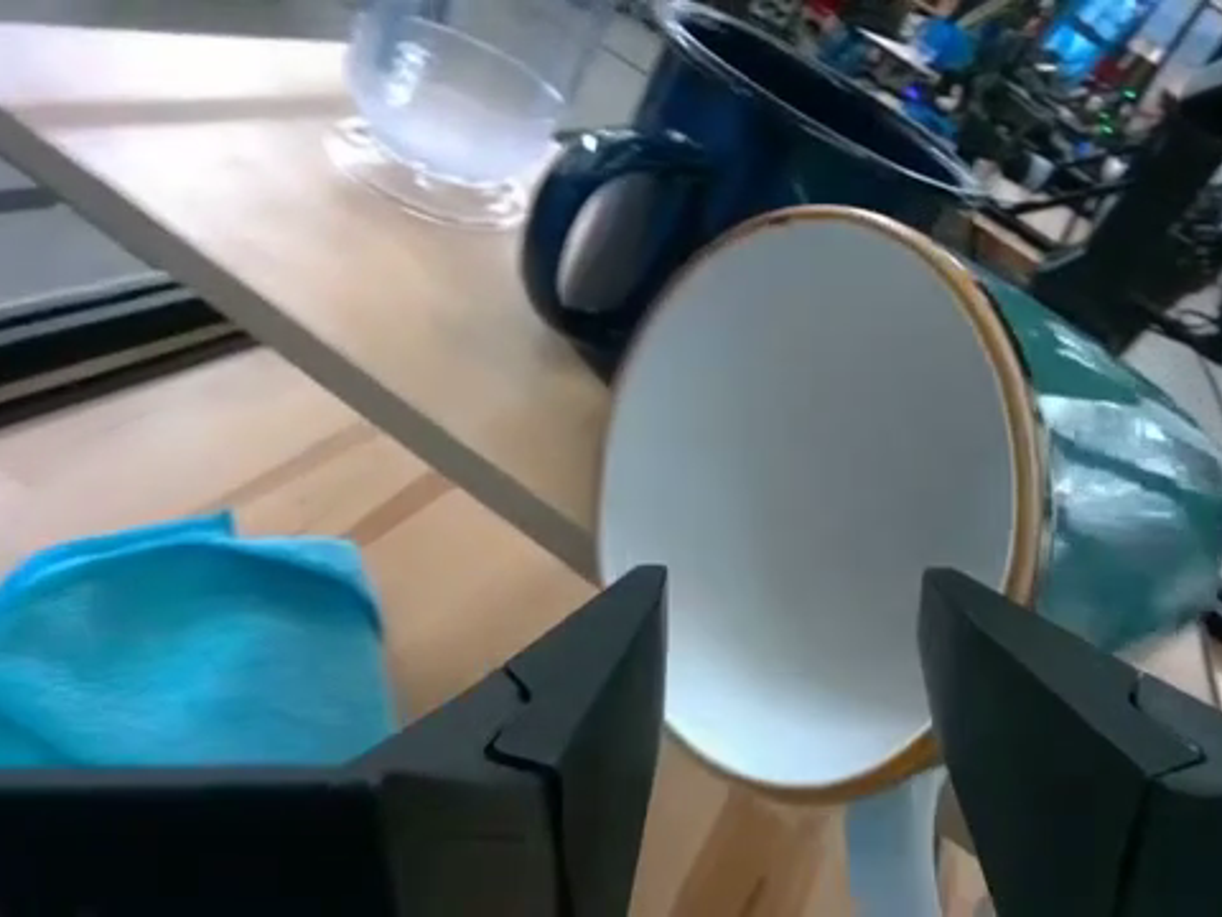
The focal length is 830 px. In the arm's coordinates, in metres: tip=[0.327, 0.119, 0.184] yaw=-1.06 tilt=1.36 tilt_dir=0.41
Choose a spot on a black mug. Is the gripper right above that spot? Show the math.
Black mug: pixel (759, 136)
Going straight down, the gripper lands: below the image
Error right in the image ~ -0.020 m
Error up in the image ~ 0.116 m
Image right, in the arm's axes = (cos(yaw), sin(yaw)) = (cos(-1.06), sin(-1.06)) = (0.489, -0.872)
Image up, in the arm's axes = (-sin(yaw), cos(yaw)) = (0.872, 0.489)
Move = error right * image right + error up * image up = -0.020 * (0.489, -0.872) + 0.116 * (0.872, 0.489) = (0.091, 0.074) m
Goal = tip + move = (0.327, 0.119) + (0.091, 0.074) = (0.418, 0.193) m
Length of the move = sqrt(0.091**2 + 0.074**2) = 0.117 m
Lined up (within 0.02 m)? 0.117 >= 0.02, so no
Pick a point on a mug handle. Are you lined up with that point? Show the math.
Mug handle: pixel (607, 154)
Going straight down, the gripper lands: below the image
Error right in the image ~ -0.049 m
Error up in the image ~ 0.109 m
Image right, in the arm's axes = (cos(yaw), sin(yaw)) = (cos(-1.06), sin(-1.06)) = (0.489, -0.872)
Image up, in the arm's axes = (-sin(yaw), cos(yaw)) = (0.872, 0.489)
Move = error right * image right + error up * image up = -0.049 * (0.489, -0.872) + 0.109 * (0.872, 0.489) = (0.071, 0.096) m
Goal = tip + move = (0.327, 0.119) + (0.071, 0.096) = (0.398, 0.215) m
Length of the move = sqrt(0.071**2 + 0.096**2) = 0.119 m
Lined up (within 0.02 m)? 0.119 >= 0.02, so no
